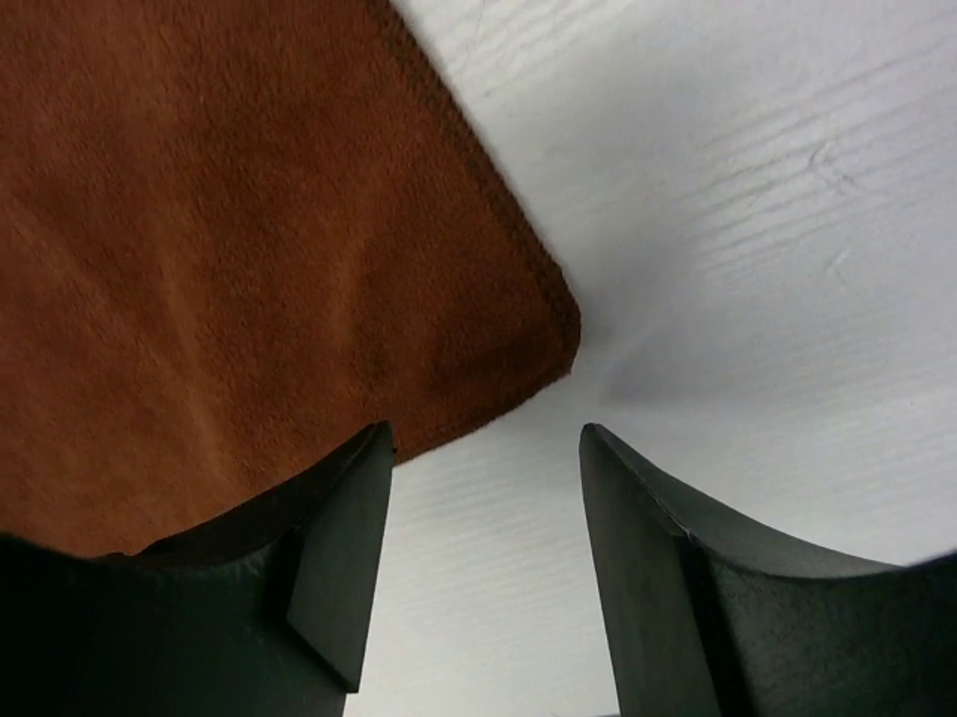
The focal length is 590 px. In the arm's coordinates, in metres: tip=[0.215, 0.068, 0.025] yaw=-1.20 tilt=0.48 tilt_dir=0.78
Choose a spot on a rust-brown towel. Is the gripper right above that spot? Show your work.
Rust-brown towel: at (271, 253)
Where the gripper would land: (497, 408)
Gap right in the image: about -0.057 m
Gap up in the image: about 0.043 m
Image right, in the arm's axes = (cos(yaw), sin(yaw)) = (cos(-1.20), sin(-1.20)) = (0.362, -0.932)
Image up, in the arm's axes = (-sin(yaw), cos(yaw)) = (0.932, 0.362)
Move = gap right * image right + gap up * image up = -0.057 * (0.362, -0.932) + 0.043 * (0.932, 0.362) = (0.019, 0.069) m
New position = tip + move = (0.215, 0.068) + (0.019, 0.069) = (0.234, 0.137) m
Length of the move = sqrt(0.019^2 + 0.069^2) = 0.072 m
Lined up (within 0.02 m)? 0.072 >= 0.02, so no
